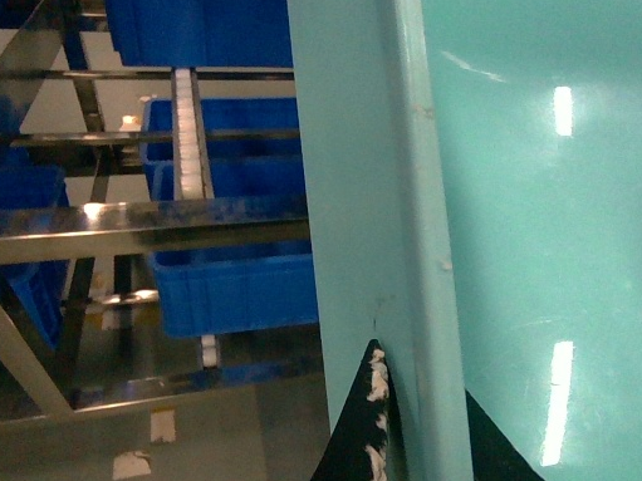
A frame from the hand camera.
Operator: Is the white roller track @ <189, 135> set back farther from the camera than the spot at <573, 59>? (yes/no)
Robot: yes
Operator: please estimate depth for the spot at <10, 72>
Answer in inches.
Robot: 27.2 in
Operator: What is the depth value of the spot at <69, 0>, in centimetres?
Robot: 98.5 cm
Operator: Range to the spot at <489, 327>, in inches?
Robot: 6.7 in
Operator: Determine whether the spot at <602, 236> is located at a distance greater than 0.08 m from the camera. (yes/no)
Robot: yes
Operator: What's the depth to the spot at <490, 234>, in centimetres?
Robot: 17.8 cm
